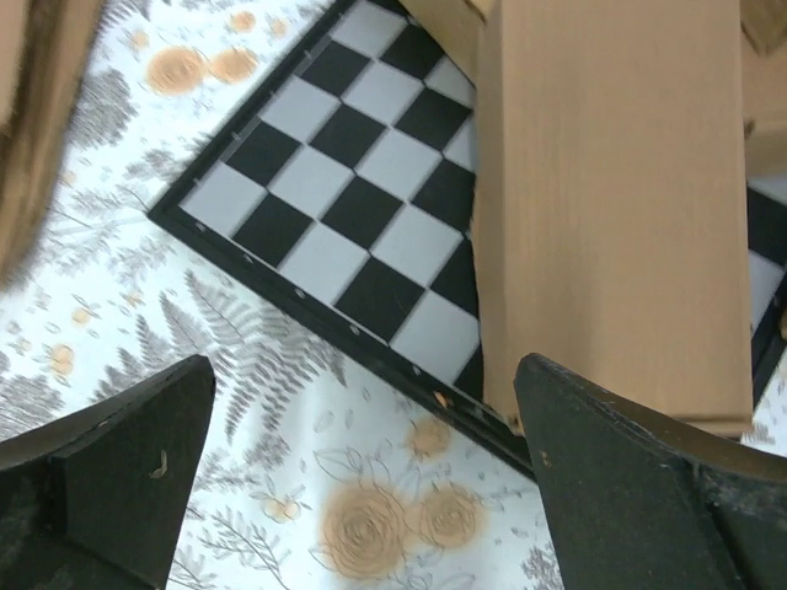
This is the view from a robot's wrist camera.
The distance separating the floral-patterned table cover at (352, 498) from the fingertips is 0.141 meters.
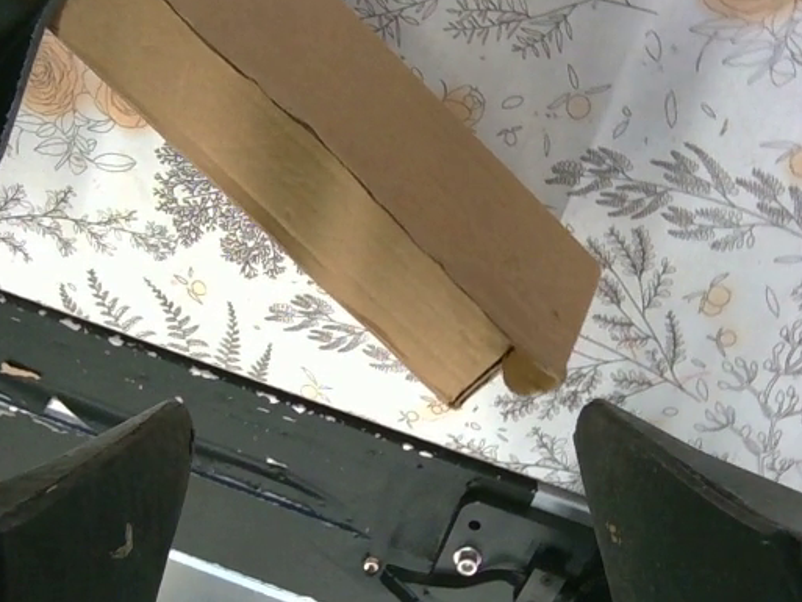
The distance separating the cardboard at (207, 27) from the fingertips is 0.115 meters.
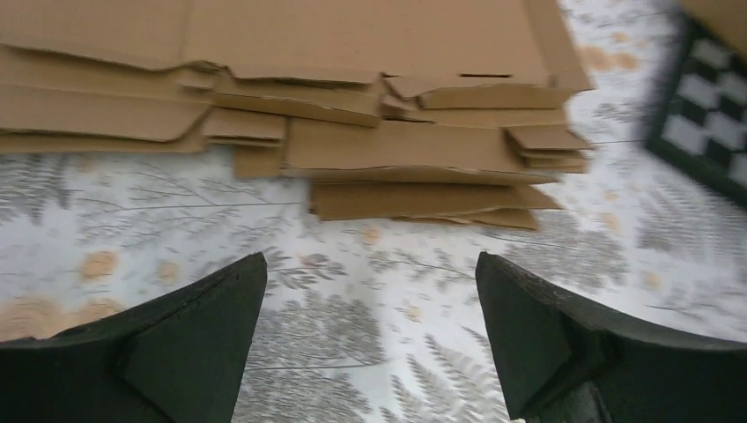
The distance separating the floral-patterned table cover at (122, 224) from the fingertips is 0.213 meters.
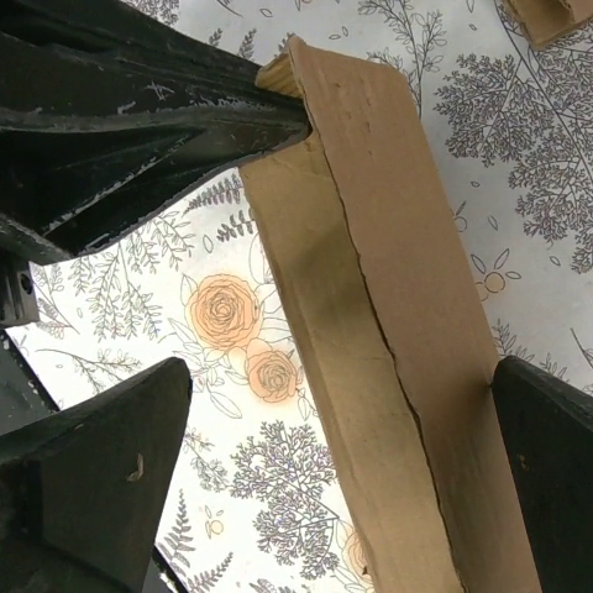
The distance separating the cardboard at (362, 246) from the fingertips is 0.036 meters.
